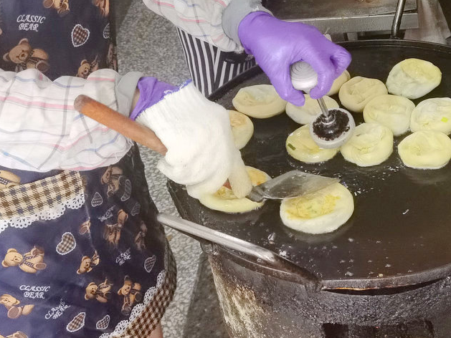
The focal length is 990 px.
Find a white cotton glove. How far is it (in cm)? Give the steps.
Location: (196, 143)
Edge pixels: (164, 97), (237, 195)
Size in the image = sqrt((237 - 164)**2 + (195 - 97)**2) = 122 px
Actual size ~ 16.7 cm
Distance from the camera = focal length * actual size / size in the image = 990 * 16.7 / 122 = 135.5 cm
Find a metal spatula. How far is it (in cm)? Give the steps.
Location: (153, 143)
Edge pixels: (74, 107), (315, 191)
Size in the image = sqrt((315 - 74)**2 + (191 - 107)**2) = 255 px
Actual size ~ 33.8 cm
Distance from the camera = focal length * actual size / size in the image = 990 * 33.8 / 255 = 131.2 cm
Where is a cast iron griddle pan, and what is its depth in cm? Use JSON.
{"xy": [401, 195], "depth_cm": 149.6}
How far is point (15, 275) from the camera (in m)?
1.410
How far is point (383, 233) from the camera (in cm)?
143.1
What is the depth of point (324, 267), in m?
1.387
